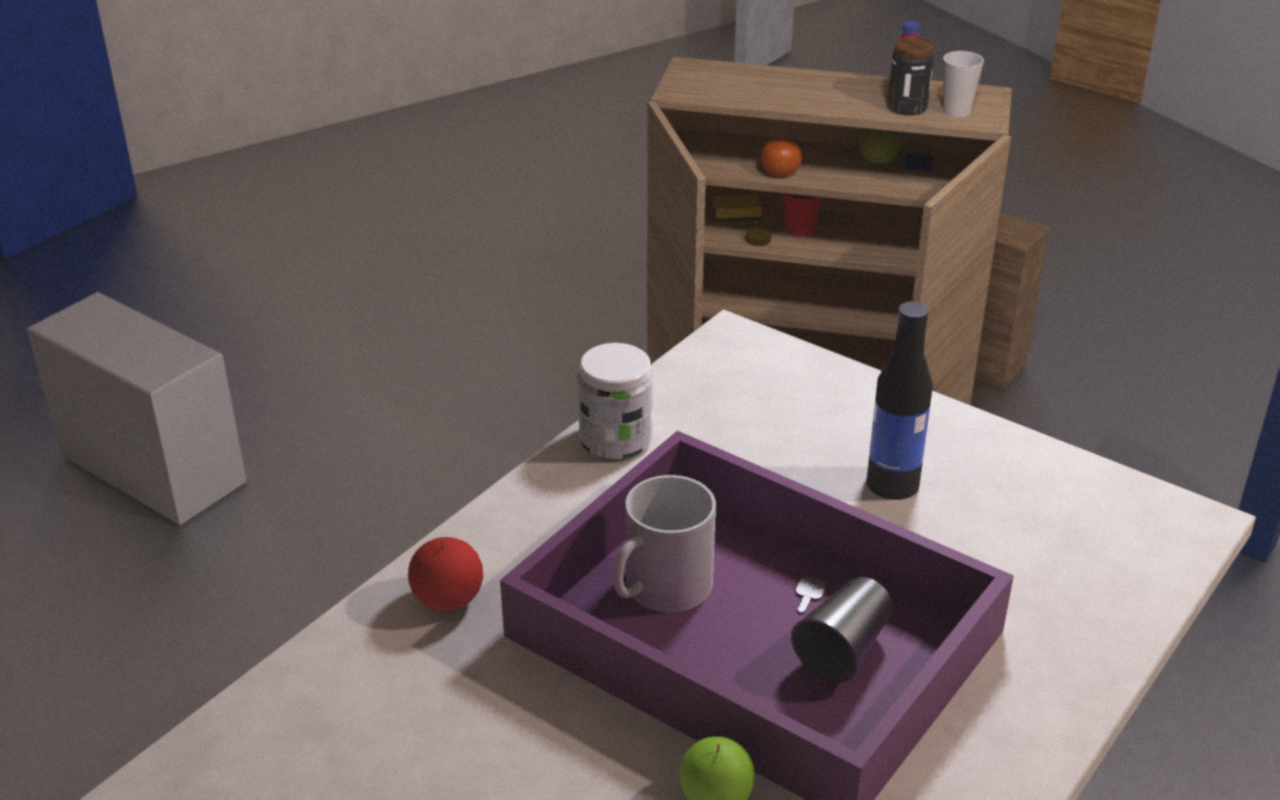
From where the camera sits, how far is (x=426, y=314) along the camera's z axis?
12.135ft

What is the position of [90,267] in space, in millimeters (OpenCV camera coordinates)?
(-1365, -329, 3875)

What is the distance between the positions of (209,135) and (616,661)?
326.3cm

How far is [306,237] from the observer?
3.996 meters

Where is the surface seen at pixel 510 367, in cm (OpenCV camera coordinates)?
(-29.2, -7.3, 351.9)

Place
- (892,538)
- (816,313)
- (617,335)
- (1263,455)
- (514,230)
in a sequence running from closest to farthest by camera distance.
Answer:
1. (892,538)
2. (1263,455)
3. (816,313)
4. (617,335)
5. (514,230)

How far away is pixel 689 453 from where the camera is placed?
5.560 feet

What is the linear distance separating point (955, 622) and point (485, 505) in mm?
523

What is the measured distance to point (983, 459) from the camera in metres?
1.788

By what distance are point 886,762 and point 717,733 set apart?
0.154 metres

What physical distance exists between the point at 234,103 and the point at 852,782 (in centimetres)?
346.8

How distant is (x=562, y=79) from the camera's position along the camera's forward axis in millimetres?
4785

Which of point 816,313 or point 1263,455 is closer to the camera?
point 1263,455

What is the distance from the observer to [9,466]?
3.225 meters

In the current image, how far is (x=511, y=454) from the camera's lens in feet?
10.690

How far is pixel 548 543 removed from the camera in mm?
1556

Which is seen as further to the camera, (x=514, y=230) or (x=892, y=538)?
(x=514, y=230)
